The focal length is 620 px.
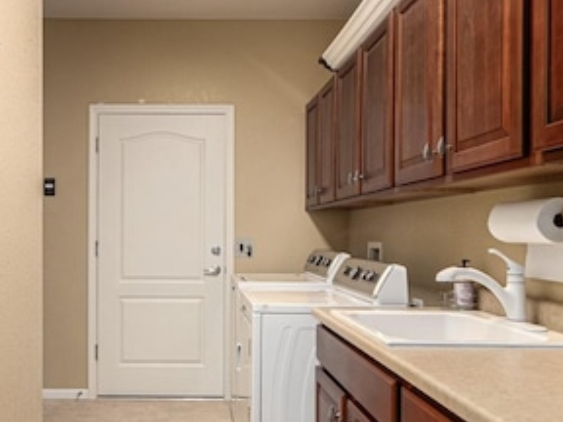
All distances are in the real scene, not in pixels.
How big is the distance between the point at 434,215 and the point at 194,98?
2151 mm

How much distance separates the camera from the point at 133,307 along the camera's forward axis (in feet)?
14.3

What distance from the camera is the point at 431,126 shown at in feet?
6.94

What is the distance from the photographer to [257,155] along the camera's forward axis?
4.52 metres

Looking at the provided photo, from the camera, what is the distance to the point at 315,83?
4588mm

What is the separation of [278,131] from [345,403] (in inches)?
111

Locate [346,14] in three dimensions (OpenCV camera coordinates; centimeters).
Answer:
(43, -137, 453)

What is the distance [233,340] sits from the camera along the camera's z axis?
351 centimetres

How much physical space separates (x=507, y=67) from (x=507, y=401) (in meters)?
0.87

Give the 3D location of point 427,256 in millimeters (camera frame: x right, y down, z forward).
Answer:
(661, 219, 3049)

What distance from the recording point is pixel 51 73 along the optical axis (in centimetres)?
429

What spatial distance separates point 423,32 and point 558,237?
2.65 feet

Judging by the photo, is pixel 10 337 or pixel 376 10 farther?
pixel 376 10

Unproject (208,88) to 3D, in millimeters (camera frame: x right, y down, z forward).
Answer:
(-544, -878, 4473)

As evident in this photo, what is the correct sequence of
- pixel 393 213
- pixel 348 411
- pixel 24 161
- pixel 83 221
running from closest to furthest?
pixel 348 411, pixel 24 161, pixel 393 213, pixel 83 221

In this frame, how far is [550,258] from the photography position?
201 centimetres

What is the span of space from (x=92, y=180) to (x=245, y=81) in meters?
1.31

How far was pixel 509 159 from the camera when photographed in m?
1.65

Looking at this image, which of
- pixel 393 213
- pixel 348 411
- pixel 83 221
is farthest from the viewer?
pixel 83 221

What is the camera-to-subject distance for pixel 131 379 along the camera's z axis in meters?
4.34

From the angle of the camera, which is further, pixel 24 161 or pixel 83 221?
pixel 83 221

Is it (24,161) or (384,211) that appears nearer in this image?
(24,161)

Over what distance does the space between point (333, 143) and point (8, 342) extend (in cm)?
210
